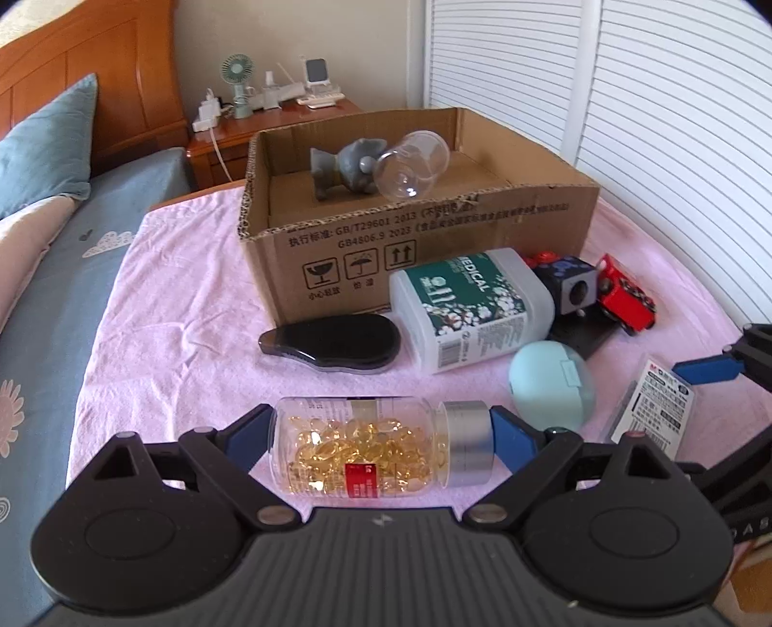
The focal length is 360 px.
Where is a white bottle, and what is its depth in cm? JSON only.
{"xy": [464, 310], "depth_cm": 18.7}
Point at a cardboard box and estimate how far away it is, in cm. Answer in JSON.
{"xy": [325, 257], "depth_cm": 19.9}
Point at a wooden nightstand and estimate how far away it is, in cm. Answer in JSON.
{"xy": [231, 133], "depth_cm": 77.1}
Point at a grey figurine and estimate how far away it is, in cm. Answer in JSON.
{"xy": [350, 168], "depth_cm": 30.5}
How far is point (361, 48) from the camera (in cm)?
99.1
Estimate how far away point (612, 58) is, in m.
0.397
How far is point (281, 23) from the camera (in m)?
0.835
